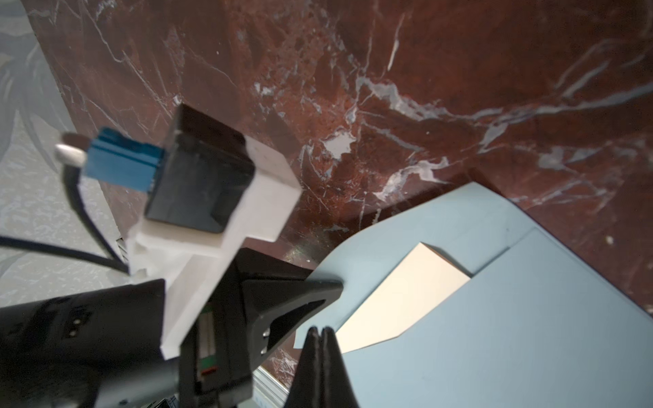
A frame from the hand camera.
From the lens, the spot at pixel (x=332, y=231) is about 171 millimeters away.
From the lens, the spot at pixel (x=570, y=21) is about 78 millimeters away.
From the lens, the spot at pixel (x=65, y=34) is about 298 millimeters away.
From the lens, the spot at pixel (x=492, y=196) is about 108 millimeters away.
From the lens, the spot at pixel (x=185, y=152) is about 65 millimeters away.
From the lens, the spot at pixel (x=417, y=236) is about 133 millimeters away.
